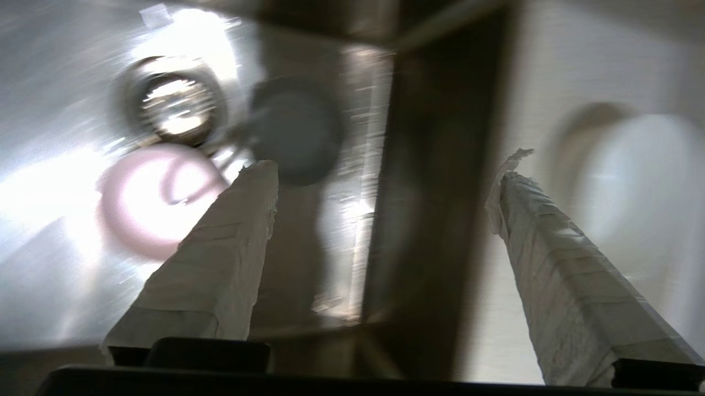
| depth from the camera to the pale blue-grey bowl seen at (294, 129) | 40.8 centimetres |
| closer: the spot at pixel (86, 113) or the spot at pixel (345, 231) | the spot at pixel (86, 113) |
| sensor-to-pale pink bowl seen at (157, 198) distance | 37.2 centimetres |
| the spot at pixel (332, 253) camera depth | 45.0 centimetres |
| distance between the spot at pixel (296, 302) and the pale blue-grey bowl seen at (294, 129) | 21.3 centimetres |
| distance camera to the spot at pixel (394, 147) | 42.7 centimetres |
